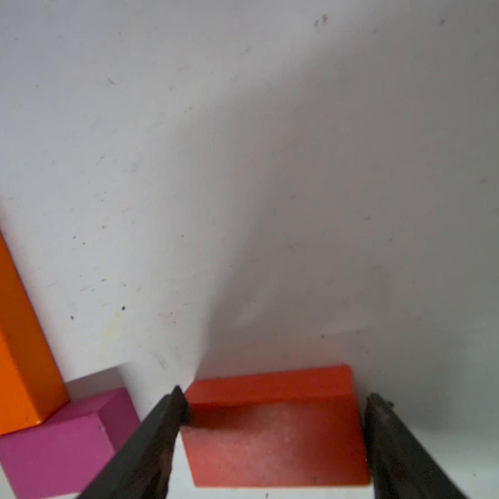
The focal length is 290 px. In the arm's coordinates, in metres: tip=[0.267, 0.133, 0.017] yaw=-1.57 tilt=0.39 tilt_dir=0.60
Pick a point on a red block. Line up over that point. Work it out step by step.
Red block: at (278, 439)
Spot straight below the gripper: (267, 409)
Error right in the picture: about 0.005 m
Error up in the picture: about -0.005 m
Picture right, in the arm's axes = (cos(yaw), sin(yaw)) = (cos(-1.57), sin(-1.57)) = (0.001, -1.000)
Picture up, in the arm's axes = (-sin(yaw), cos(yaw)) = (1.000, 0.001)
Move = error right * picture right + error up * picture up = 0.005 * (0.001, -1.000) + (-0.005) * (1.000, 0.001) = (-0.005, -0.005) m
Goal = tip + move = (0.267, 0.133) + (-0.005, -0.005) = (0.262, 0.128) m
Distance to move = sqrt((-0.005)^2 + (-0.005)^2) = 0.007 m
Lined up before moving (within 0.02 m)? 0.007 < 0.02, so yes
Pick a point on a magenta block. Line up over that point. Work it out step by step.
Magenta block: at (62, 445)
Spot straight below the gripper: (267, 409)
Error right in the picture: about -0.079 m
Error up in the picture: about -0.024 m
Picture right, in the arm's axes = (cos(yaw), sin(yaw)) = (cos(-1.57), sin(-1.57)) = (0.001, -1.000)
Picture up, in the arm's axes = (-sin(yaw), cos(yaw)) = (1.000, 0.001)
Move = error right * picture right + error up * picture up = -0.079 * (0.001, -1.000) + (-0.024) * (1.000, 0.001) = (-0.024, 0.079) m
Goal = tip + move = (0.267, 0.133) + (-0.024, 0.079) = (0.243, 0.212) m
Distance to move = sqrt((-0.024)^2 + 0.079^2) = 0.083 m
Lined up before moving (within 0.02 m)? 0.083 >= 0.02, so no
